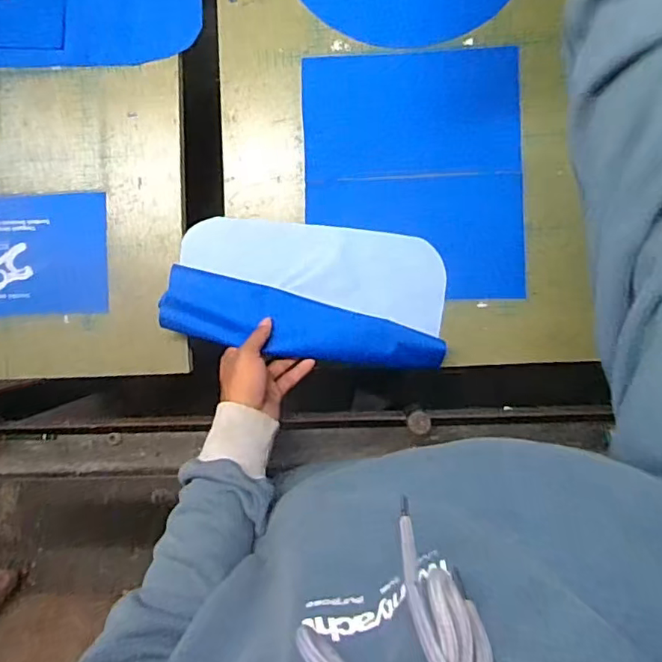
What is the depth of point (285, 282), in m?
0.642
